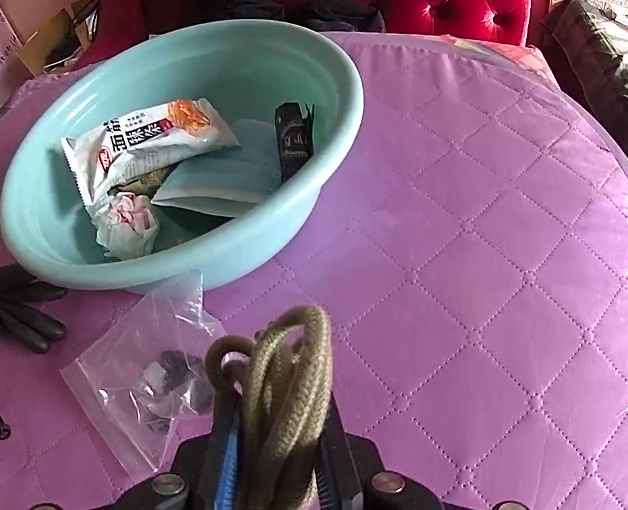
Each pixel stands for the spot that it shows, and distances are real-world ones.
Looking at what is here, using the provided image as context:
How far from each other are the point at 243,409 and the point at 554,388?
0.20 m

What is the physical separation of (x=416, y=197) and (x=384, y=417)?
0.540 ft

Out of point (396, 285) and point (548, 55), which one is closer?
point (396, 285)

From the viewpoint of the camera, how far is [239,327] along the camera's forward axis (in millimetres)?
268

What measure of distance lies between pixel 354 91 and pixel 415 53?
24.1cm

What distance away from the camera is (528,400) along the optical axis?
214 millimetres

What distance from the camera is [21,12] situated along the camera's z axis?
3.690 ft

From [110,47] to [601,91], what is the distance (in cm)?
131.2

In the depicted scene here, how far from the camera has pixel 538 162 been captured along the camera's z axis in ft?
1.02

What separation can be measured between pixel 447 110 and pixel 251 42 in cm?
18.6

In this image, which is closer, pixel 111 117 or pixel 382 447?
pixel 382 447

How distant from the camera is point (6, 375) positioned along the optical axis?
263mm

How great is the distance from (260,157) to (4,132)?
412mm

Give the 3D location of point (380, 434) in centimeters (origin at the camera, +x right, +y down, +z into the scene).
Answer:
(3.9, 10.0, 21.8)

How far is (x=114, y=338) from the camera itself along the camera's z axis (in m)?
0.23

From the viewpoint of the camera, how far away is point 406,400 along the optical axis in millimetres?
227

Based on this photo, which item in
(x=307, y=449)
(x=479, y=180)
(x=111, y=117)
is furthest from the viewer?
(x=111, y=117)

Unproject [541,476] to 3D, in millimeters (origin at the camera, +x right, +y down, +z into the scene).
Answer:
(135, 122, 188)

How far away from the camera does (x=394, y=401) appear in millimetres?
228

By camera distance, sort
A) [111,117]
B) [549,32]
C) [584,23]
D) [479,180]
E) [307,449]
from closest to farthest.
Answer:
1. [307,449]
2. [479,180]
3. [111,117]
4. [584,23]
5. [549,32]

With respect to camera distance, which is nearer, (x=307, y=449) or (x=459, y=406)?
(x=307, y=449)

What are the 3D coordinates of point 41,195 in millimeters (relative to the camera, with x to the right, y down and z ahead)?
(-210, -53, 272)

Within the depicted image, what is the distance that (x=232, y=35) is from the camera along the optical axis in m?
0.33
